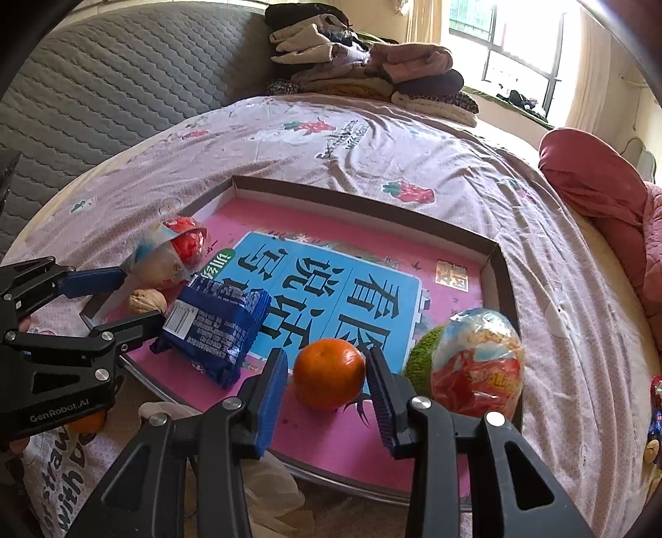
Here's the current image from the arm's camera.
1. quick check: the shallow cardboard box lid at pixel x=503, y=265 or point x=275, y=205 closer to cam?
That's the shallow cardboard box lid at pixel x=503, y=265.
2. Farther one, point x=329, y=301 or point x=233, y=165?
The more distant is point x=233, y=165.
